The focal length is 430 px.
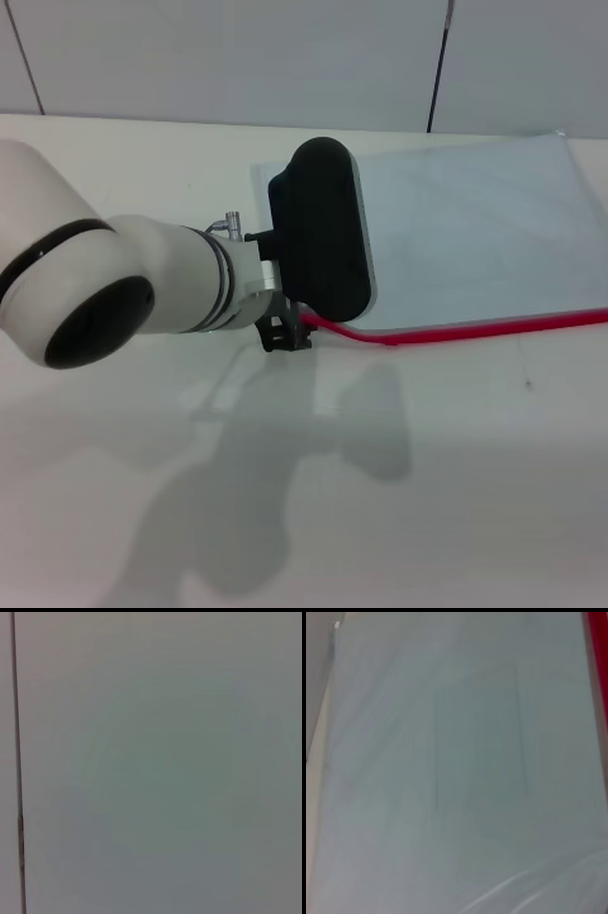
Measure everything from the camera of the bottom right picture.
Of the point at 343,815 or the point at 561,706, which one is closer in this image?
the point at 561,706

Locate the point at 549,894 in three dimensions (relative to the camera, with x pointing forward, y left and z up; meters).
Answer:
(0.224, -0.047, -0.067)

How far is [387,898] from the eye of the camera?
0.917 feet

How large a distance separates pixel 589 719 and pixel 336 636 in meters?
0.258

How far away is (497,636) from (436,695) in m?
0.058

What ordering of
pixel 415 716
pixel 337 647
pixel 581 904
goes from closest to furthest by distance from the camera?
pixel 581 904 < pixel 415 716 < pixel 337 647

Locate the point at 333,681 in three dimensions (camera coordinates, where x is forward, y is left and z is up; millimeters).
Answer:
(390, 110, 73)

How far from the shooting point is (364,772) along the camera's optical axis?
0.330 metres

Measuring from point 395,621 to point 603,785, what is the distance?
0.230m

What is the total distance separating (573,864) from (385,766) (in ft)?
0.513

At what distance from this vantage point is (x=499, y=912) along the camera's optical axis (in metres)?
0.235

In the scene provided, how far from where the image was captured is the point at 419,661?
0.337 metres

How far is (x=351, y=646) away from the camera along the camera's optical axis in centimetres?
39.2

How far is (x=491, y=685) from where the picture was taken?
290 millimetres

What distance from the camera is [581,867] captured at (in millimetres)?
220

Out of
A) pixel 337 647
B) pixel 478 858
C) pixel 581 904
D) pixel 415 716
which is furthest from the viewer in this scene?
pixel 337 647

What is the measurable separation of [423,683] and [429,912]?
6.45 inches

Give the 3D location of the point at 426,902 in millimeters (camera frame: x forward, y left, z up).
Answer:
(262, 18, -84)

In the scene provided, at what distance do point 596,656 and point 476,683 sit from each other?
8.0cm

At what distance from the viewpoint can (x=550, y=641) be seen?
276 millimetres

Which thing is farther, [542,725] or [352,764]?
[352,764]

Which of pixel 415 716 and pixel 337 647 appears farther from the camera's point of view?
pixel 337 647

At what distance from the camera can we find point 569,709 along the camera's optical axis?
0.253 metres
